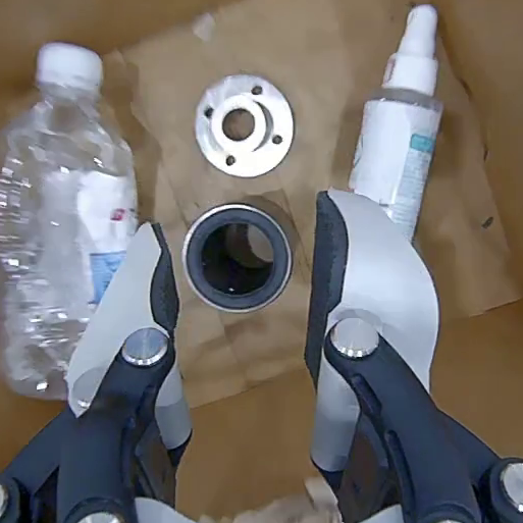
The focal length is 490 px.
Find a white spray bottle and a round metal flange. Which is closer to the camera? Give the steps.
White spray bottle: at (401, 118), depth ≈ 24.3 cm
Round metal flange: at (243, 114), depth ≈ 28.2 cm
Compare the depths: 24.3 < 28.2
Closer: white spray bottle
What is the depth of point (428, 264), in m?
0.297
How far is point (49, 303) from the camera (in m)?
0.259
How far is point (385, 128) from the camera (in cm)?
24.6
